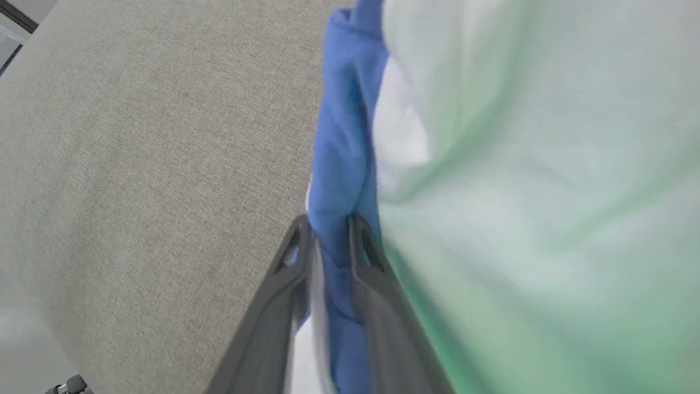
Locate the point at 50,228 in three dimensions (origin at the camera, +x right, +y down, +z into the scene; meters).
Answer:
(-0.227, 0.024, 0.230)

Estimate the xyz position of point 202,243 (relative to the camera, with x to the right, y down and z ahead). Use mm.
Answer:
(-86, 27, 184)

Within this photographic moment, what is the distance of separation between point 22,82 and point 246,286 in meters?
0.355

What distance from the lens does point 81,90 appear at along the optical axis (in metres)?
0.263

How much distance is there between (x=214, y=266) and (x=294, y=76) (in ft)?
0.411

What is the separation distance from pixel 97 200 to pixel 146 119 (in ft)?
0.222

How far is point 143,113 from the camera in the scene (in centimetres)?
23.0

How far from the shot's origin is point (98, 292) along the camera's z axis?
0.201 m

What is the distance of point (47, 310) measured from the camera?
0.707 feet

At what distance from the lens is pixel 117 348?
190 mm

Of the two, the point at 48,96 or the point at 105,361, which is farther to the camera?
the point at 48,96

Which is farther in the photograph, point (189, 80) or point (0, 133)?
point (0, 133)

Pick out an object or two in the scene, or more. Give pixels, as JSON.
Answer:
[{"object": "white cloth", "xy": [536, 177]}]

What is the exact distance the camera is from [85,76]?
268 millimetres

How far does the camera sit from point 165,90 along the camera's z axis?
0.230 metres

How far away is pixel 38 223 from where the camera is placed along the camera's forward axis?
236 mm

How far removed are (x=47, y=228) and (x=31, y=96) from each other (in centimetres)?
15.5

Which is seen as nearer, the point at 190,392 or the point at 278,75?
the point at 190,392
